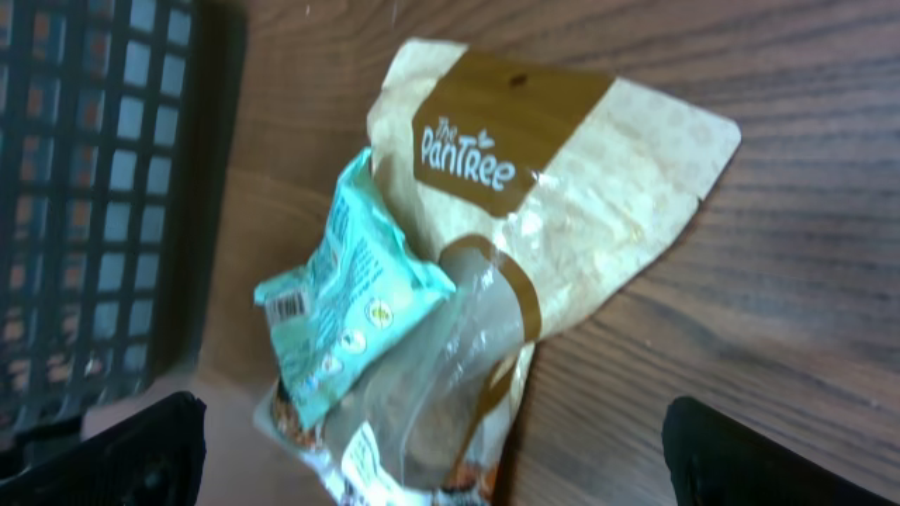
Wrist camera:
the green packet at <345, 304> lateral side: left
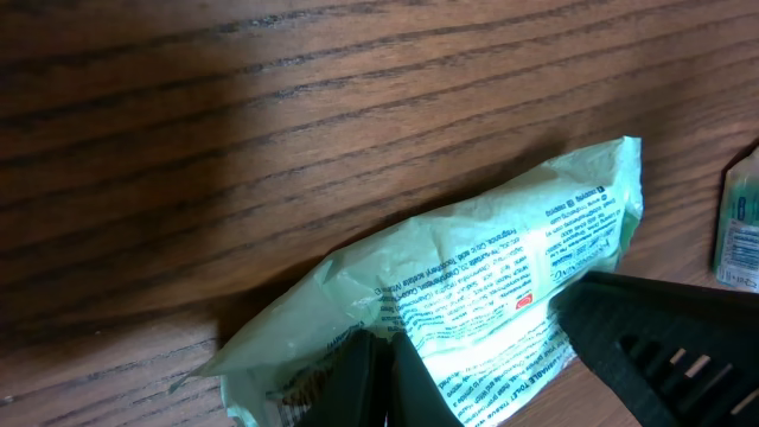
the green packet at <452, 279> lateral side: right
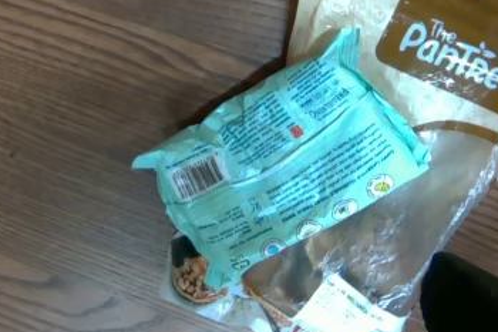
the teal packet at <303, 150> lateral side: right
